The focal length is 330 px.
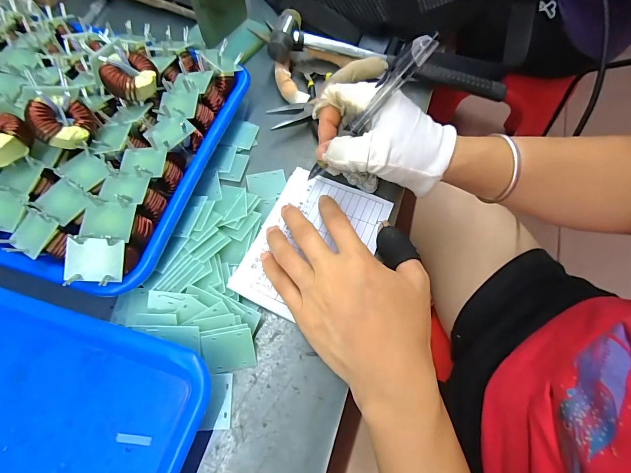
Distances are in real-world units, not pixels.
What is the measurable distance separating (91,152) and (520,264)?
0.484m

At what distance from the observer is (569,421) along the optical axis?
232 mm

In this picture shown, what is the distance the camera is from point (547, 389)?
268mm

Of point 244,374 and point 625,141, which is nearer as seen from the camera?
point 244,374

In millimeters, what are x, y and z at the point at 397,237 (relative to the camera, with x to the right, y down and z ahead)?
(64, 1, 257)

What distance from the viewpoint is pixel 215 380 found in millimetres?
234

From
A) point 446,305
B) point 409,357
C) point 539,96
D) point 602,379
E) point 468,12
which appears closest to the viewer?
point 409,357

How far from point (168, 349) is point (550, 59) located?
0.884 meters

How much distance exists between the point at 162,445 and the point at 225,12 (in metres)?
0.395

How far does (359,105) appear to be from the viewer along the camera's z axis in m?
0.245

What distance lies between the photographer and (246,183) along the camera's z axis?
0.984 ft

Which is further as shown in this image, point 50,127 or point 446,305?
point 446,305

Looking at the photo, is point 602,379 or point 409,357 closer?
point 409,357

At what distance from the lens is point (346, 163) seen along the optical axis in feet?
0.784

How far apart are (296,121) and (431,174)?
137mm

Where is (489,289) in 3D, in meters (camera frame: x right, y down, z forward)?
(0.227, 0.069, 0.431)

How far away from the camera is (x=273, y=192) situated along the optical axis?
0.299 meters

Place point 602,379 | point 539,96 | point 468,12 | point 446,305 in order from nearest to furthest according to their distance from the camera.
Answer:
point 602,379
point 468,12
point 446,305
point 539,96

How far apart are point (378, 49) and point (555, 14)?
0.523 meters

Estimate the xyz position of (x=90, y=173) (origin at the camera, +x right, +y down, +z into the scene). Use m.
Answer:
(-0.175, -0.049, 0.257)

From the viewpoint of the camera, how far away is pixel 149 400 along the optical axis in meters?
0.227

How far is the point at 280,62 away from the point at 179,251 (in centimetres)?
21.8

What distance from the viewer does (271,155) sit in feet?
1.051
